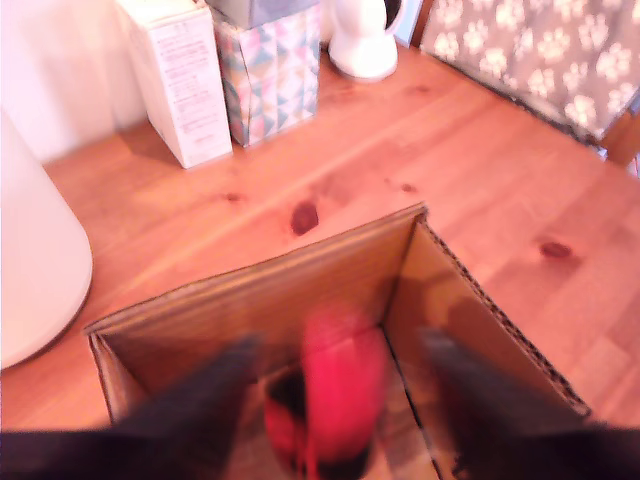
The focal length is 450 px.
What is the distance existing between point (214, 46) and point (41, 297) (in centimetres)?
23.5

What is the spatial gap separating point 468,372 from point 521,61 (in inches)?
20.02

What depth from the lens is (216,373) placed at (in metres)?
0.106

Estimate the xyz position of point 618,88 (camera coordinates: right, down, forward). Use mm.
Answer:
(300, -158, 460)

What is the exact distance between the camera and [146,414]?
0.283ft

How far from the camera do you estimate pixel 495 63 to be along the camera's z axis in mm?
534

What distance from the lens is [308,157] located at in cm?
47.2

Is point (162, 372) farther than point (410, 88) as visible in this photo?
No

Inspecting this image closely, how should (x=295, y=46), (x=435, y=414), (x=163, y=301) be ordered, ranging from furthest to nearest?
1. (x=295, y=46)
2. (x=435, y=414)
3. (x=163, y=301)

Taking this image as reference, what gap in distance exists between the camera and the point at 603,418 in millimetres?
322

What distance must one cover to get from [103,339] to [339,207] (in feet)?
0.903

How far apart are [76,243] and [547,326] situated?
0.371 m

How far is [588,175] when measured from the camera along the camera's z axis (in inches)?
18.62

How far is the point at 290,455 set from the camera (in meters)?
0.289

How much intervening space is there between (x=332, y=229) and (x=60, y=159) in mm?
285

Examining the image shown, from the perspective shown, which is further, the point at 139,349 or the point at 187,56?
the point at 187,56

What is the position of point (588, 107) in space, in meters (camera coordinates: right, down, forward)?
(0.286, -0.147, 0.489)

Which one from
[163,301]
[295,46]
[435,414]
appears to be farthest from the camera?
[295,46]

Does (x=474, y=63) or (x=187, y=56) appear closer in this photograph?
(x=187, y=56)

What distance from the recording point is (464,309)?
0.722 ft

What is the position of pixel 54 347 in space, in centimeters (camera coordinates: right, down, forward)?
(-19.9, 7.7, 33.7)

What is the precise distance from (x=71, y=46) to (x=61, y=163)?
0.383 ft

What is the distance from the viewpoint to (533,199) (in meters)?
0.448
